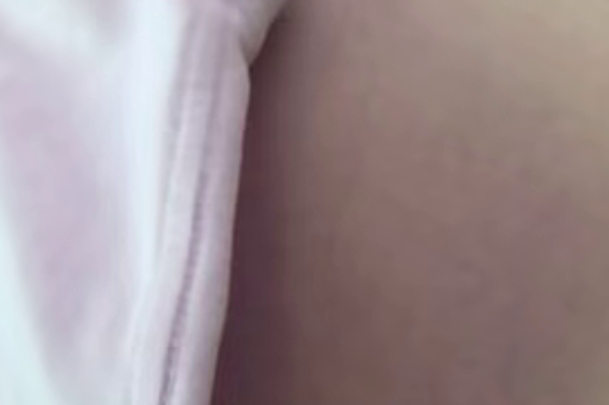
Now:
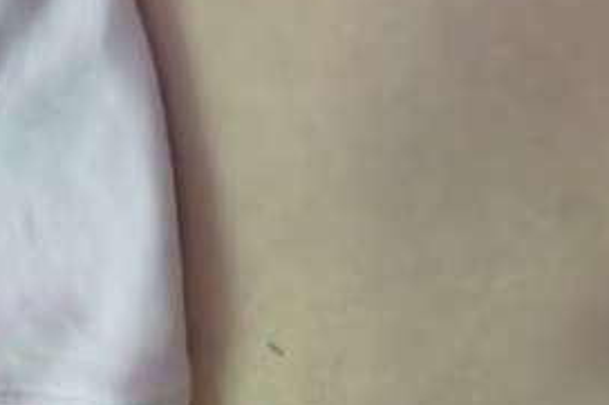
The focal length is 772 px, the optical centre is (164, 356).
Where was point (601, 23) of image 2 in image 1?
out of view
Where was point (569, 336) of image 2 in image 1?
out of view
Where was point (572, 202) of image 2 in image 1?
out of view
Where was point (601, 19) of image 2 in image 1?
out of view
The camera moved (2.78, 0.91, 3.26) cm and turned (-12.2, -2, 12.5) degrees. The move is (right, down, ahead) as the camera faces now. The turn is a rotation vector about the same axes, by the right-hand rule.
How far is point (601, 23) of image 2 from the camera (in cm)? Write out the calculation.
Match in image 1: out of view, so can't triangulate
Estimated depth ≈ 10.6 cm
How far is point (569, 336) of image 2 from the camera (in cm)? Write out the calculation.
Match in image 1: out of view, so can't triangulate
Estimated depth ≈ 12.5 cm
